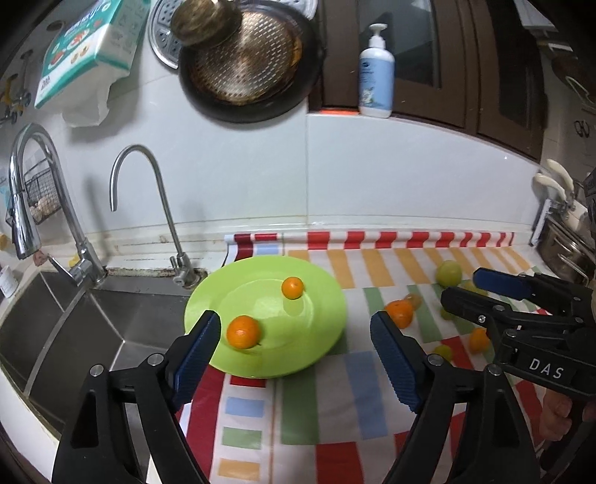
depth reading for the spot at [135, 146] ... 204 millimeters
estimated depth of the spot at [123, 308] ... 335 millimeters
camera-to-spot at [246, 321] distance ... 251 millimeters
